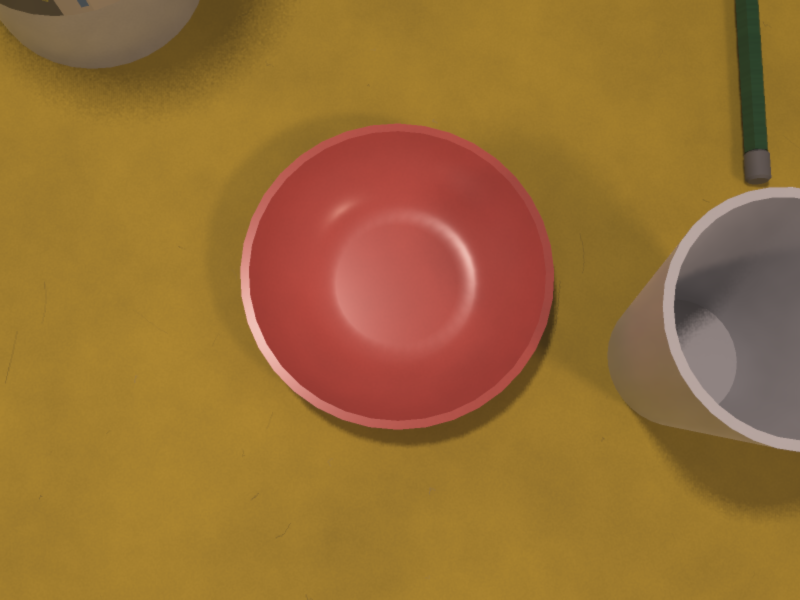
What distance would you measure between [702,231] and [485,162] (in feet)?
0.320

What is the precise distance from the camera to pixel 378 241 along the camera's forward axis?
1.048ft

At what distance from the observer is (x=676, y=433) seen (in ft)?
1.025

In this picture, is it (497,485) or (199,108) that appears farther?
(199,108)

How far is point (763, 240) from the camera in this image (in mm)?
260

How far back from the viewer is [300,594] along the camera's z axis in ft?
0.975

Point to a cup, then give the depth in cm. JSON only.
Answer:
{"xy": [721, 326], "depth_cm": 31.7}

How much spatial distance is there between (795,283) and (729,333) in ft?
0.164

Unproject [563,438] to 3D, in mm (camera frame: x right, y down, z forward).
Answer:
(61, 52, 311)

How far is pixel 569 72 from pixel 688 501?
0.175 meters

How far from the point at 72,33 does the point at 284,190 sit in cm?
9.9

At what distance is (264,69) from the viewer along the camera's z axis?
0.336 meters

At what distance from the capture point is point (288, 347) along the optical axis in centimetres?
29.8

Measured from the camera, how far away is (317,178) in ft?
1.017

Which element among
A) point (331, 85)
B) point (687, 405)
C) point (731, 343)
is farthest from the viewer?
point (331, 85)

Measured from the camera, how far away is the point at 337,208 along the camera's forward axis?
0.318 m

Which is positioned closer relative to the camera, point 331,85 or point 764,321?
point 764,321

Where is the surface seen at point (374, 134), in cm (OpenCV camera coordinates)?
(-0.9, -6.1, 30.6)
